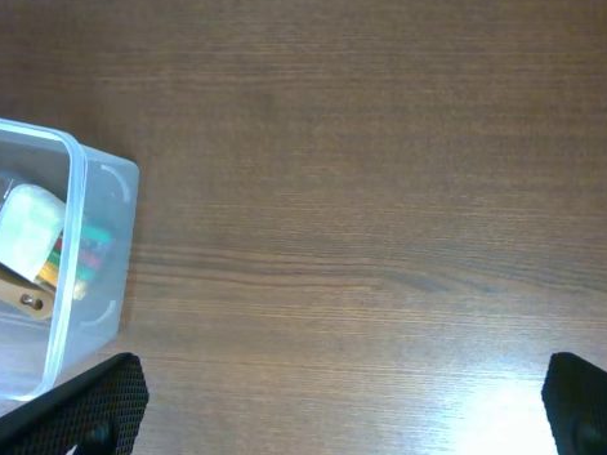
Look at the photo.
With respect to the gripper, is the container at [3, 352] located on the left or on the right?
Left.

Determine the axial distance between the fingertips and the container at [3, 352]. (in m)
About 0.23m.

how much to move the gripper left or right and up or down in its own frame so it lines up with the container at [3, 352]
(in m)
0.31m to the left; 0.20m down.

